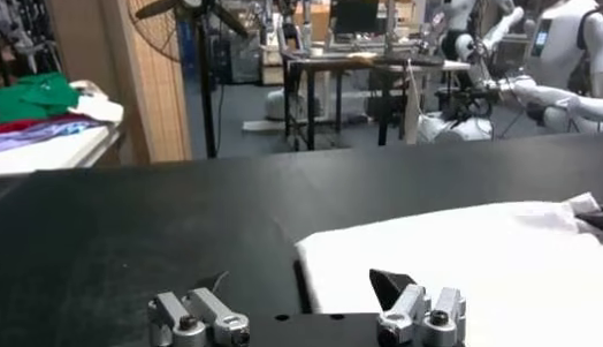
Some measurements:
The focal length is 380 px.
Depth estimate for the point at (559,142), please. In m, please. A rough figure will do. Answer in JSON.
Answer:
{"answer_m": 0.68}
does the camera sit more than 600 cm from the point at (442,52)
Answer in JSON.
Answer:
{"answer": false}
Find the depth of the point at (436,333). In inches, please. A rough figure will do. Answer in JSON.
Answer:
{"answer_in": 6}
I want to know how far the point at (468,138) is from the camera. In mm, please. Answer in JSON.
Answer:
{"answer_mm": 2784}
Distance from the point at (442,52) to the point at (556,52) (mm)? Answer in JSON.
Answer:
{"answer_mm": 1214}
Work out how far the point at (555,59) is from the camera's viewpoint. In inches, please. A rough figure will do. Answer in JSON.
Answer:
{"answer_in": 69}
